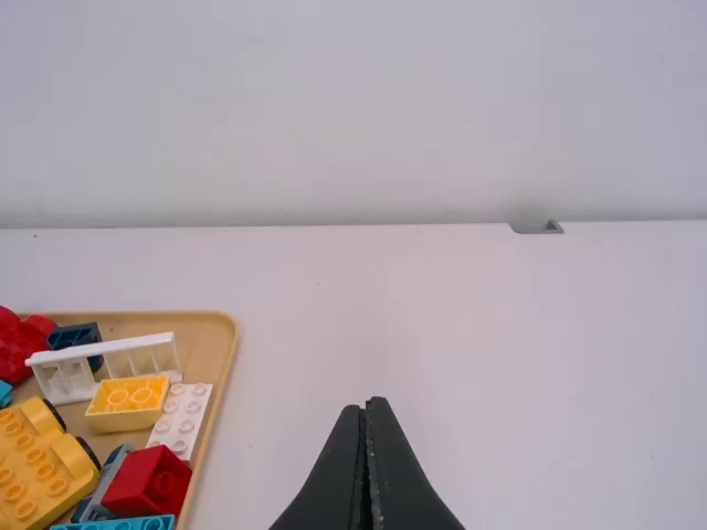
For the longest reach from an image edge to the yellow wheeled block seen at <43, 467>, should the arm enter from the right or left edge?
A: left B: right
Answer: B
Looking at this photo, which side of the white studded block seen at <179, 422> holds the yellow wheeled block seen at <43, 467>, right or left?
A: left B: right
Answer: A
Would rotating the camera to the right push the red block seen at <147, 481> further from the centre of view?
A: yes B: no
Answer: A
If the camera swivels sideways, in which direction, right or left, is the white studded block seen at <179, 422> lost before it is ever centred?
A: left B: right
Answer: B
